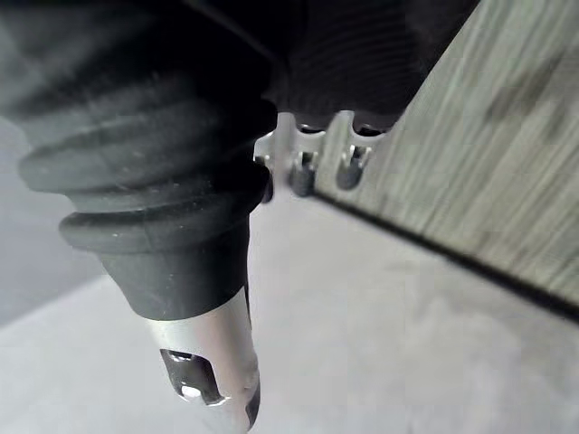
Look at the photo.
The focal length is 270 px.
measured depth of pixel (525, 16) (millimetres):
391
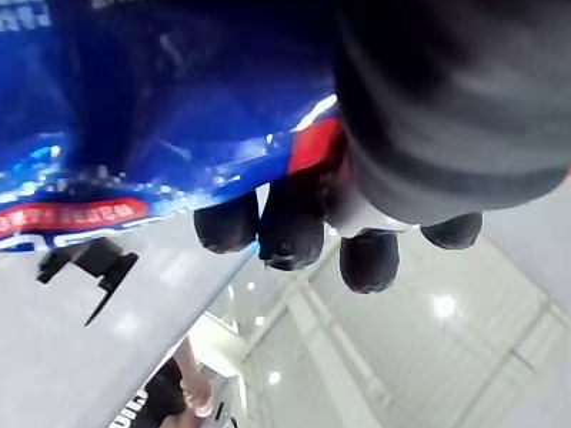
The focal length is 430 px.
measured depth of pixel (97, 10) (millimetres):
79
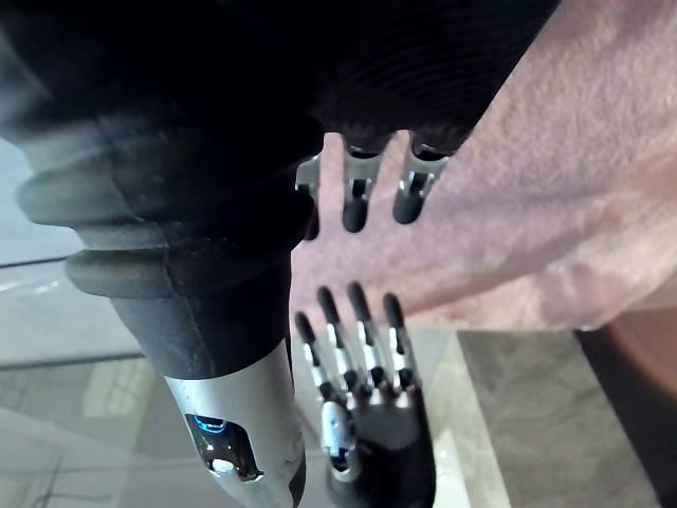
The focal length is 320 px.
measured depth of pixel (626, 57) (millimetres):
183
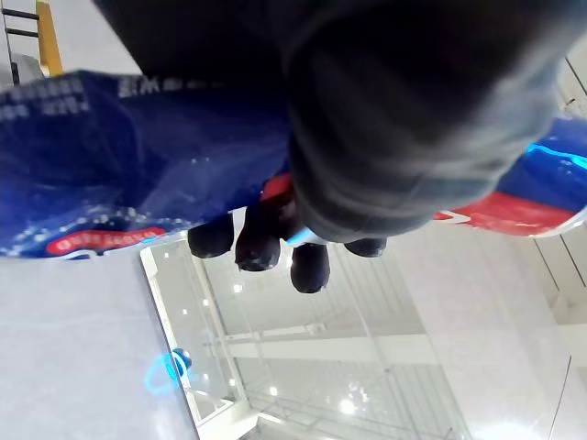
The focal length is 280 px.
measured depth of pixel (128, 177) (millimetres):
71
